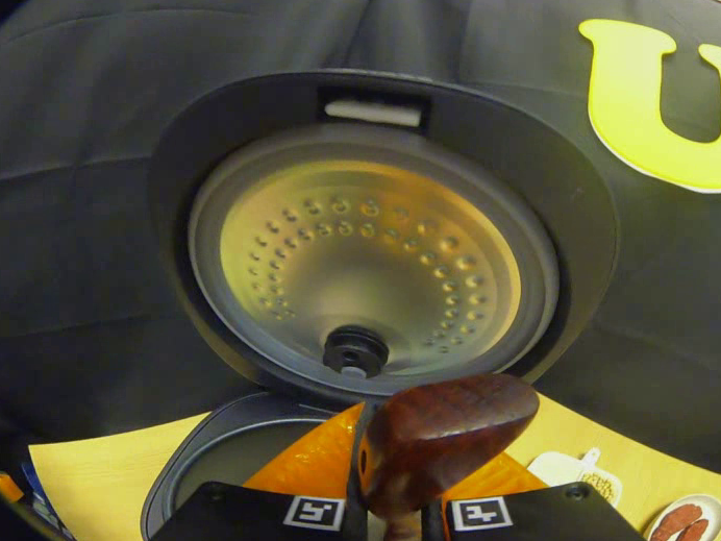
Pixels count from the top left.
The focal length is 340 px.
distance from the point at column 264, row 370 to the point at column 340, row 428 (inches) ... 6.2
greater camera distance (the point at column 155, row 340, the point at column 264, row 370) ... point at column 155, row 340
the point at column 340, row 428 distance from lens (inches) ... 4.7
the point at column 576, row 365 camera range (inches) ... 17.9
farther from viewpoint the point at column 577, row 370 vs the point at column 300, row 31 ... point at column 300, row 31
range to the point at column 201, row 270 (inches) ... 8.0
